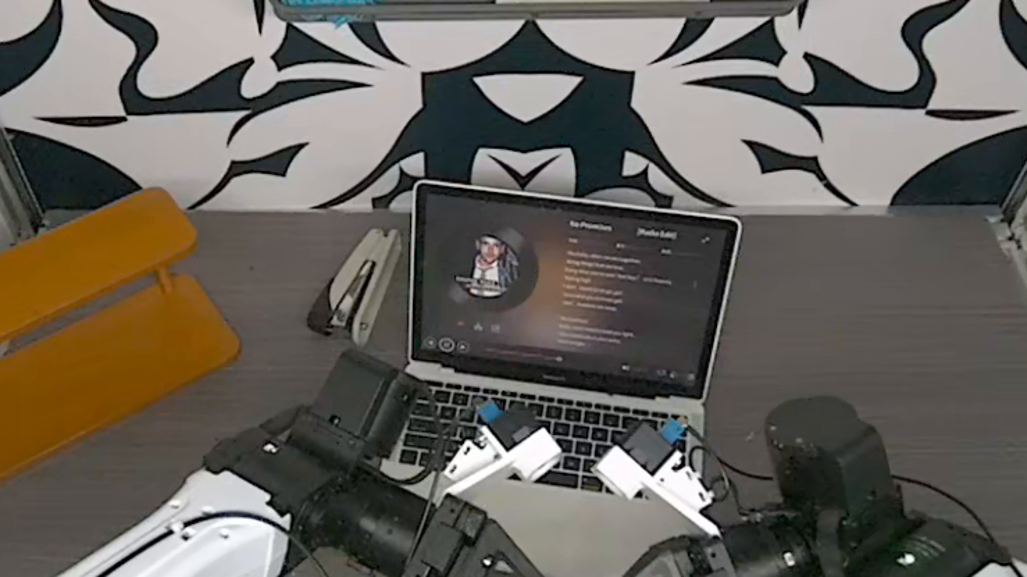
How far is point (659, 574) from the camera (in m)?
0.659
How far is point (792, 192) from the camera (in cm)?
123.9
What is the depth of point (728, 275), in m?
0.974
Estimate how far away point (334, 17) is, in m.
0.933
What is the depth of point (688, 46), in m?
1.100
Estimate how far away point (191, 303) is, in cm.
113.2
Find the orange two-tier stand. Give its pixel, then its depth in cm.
(32, 341), 109.1 cm
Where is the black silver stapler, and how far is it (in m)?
(356, 299), 1.103 m
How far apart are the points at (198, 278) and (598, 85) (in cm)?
47.9
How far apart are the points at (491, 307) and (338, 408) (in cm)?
36.8
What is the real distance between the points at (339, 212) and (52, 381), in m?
0.380
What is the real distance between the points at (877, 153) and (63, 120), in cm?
91.5
